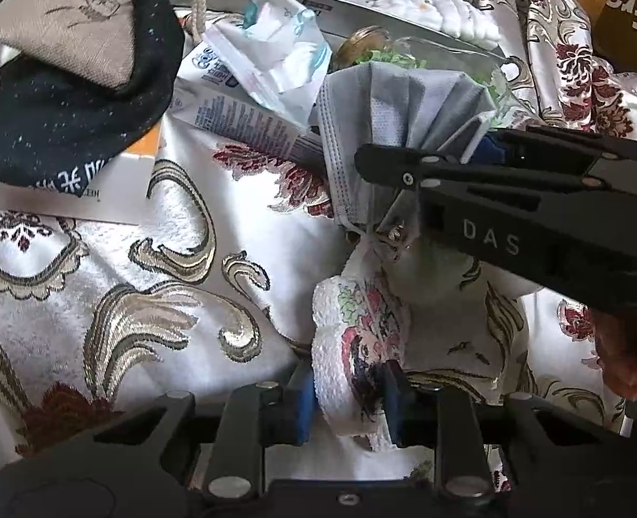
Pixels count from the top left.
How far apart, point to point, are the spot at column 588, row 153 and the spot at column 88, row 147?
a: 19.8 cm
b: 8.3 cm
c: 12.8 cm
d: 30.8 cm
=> a
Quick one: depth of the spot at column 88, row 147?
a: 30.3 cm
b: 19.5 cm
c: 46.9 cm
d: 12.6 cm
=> d
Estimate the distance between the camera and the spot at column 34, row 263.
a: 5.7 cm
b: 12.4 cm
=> b
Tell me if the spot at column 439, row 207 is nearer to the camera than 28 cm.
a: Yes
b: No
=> a
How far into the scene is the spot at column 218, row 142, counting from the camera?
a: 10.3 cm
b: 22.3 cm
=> b
